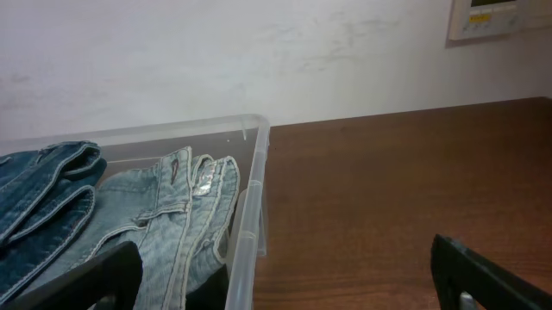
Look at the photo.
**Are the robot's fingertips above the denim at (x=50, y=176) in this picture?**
no

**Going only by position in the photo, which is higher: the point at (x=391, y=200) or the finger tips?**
the point at (x=391, y=200)

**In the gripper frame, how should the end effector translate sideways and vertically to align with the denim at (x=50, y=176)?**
left by 7.7 inches and down by 1.9 inches

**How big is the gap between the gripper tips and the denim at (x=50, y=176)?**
9.7 inches

